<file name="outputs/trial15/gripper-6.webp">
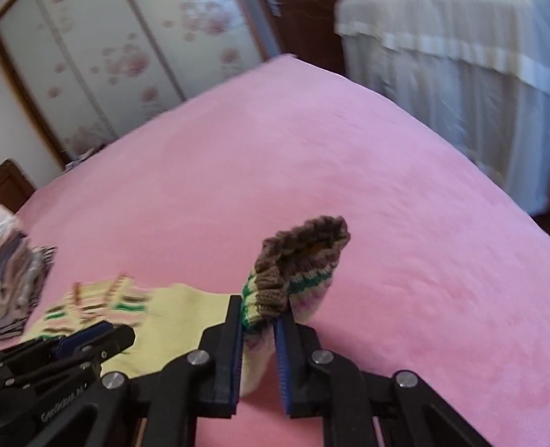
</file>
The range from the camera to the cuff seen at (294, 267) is 0.132m.
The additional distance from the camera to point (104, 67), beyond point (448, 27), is 1.035m.
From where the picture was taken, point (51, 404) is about 0.080m away.
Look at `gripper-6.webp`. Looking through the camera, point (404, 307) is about 0.221m away.
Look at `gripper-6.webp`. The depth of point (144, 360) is 0.258m.
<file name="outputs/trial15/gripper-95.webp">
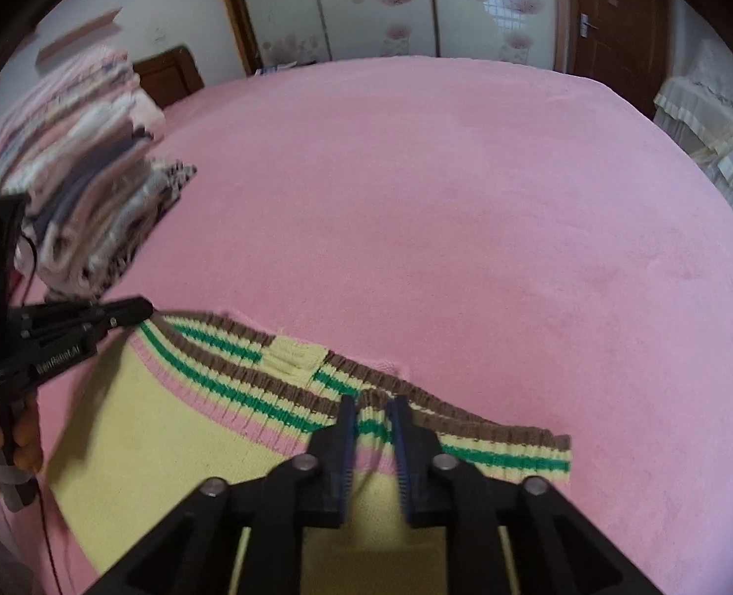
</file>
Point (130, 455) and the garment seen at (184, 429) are 0.049m apart.
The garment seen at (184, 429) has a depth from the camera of 0.127m.
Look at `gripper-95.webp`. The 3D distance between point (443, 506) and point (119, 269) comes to 0.432m.
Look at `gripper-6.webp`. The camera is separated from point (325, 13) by 2.156m.
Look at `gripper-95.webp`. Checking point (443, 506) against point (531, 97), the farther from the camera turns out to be point (531, 97).
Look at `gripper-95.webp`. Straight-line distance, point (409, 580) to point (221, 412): 0.119m.
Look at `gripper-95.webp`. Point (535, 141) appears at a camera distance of 0.310m.
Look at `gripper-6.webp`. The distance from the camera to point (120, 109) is 1.943m.
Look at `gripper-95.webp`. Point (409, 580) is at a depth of 0.079m.
